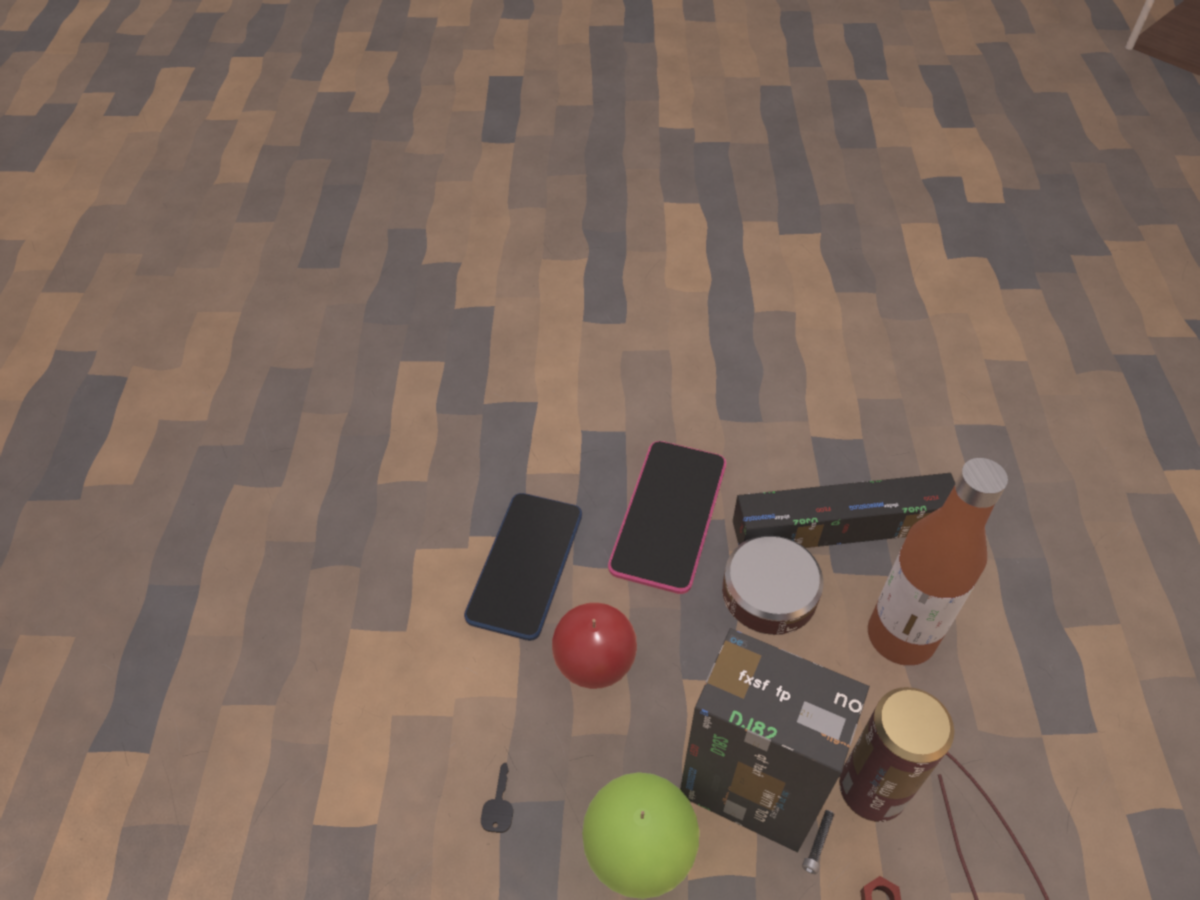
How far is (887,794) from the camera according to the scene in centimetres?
68.5

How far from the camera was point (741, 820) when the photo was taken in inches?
28.53

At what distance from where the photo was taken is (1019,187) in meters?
1.22

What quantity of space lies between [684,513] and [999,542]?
0.961 ft

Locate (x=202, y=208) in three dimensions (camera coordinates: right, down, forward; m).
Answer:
(-0.498, -0.302, 1.202)

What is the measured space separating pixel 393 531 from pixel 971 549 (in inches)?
19.99

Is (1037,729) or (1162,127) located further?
(1162,127)

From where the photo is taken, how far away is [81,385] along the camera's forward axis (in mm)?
1019

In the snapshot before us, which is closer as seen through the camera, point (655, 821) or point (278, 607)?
point (655, 821)

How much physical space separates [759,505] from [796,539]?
0.05 meters

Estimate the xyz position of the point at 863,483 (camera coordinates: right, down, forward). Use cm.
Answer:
(24.1, 3.1, 87.9)

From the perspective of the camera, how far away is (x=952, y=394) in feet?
3.29

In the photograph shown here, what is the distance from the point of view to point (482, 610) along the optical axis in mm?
841

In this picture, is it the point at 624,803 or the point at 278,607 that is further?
the point at 278,607

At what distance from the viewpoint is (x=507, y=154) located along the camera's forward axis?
4.161 ft

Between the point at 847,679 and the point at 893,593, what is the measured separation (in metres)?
0.16

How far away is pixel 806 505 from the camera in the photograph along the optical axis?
864mm
